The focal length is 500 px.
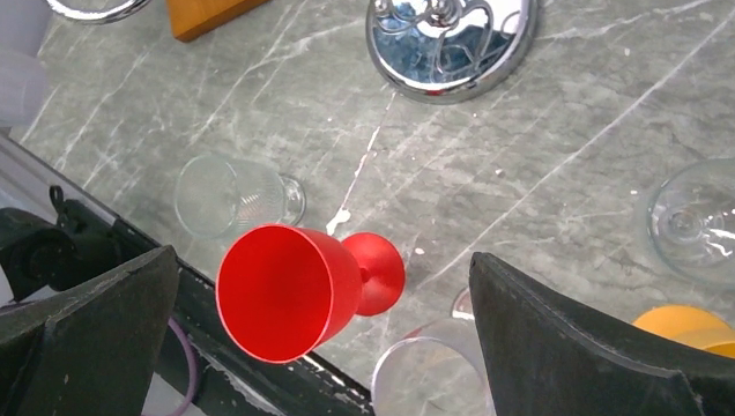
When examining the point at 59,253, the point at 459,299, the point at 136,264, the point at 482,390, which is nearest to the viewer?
the point at 136,264

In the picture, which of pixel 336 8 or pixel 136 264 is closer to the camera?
pixel 136 264

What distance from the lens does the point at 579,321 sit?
9.3 cm

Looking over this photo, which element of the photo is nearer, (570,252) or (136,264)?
(136,264)

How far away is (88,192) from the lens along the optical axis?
600 millimetres

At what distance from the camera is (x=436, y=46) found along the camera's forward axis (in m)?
0.423

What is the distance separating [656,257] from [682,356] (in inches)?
13.71

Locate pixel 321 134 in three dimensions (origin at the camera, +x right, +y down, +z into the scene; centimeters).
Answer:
(-4.5, -7.1, 48.4)

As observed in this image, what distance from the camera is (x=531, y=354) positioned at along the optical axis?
104 mm

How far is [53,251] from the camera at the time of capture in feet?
1.530

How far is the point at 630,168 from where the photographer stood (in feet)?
1.273

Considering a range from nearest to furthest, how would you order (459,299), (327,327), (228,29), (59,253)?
(327,327), (459,299), (59,253), (228,29)

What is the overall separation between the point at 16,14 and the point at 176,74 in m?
0.283

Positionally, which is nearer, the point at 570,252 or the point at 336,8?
the point at 570,252

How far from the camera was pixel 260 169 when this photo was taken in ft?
1.651

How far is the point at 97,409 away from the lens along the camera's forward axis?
0.100m

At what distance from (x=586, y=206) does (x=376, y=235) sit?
0.574 ft

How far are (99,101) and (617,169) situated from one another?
0.572 metres

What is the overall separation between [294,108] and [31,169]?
0.403 meters

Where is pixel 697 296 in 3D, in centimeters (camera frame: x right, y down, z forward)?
(23.5, 6.3, 36.9)

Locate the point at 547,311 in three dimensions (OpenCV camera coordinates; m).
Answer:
(0.034, 0.020, 0.098)

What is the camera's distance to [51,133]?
0.631m

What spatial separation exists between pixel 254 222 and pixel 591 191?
1.009ft
